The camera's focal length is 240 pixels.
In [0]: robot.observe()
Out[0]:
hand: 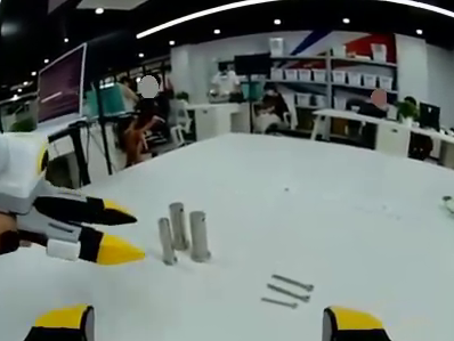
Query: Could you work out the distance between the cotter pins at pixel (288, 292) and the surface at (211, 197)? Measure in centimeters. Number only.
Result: 27.9
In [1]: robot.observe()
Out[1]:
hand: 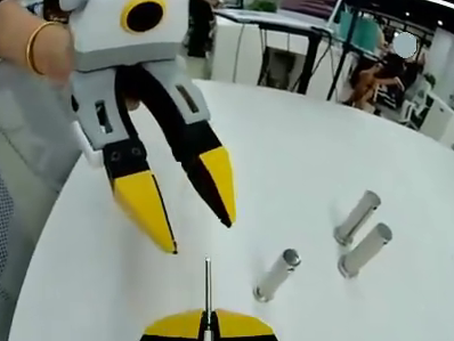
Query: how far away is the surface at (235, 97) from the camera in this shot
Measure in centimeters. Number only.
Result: 47.3
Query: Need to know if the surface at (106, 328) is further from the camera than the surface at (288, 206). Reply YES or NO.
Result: NO
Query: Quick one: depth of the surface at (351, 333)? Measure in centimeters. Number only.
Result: 15.9
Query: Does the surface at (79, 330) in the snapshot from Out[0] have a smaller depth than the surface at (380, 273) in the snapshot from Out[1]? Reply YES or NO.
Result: YES
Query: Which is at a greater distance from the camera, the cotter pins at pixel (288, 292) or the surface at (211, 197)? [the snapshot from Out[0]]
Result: surface at (211, 197)
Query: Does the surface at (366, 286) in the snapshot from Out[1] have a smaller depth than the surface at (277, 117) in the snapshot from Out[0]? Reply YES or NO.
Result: YES
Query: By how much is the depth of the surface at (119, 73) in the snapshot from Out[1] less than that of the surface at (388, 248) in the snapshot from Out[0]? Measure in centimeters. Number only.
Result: 15.1
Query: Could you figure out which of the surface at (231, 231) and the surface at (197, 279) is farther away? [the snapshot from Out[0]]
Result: surface at (231, 231)
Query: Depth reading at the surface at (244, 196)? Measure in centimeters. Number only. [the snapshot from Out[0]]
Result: 48.6
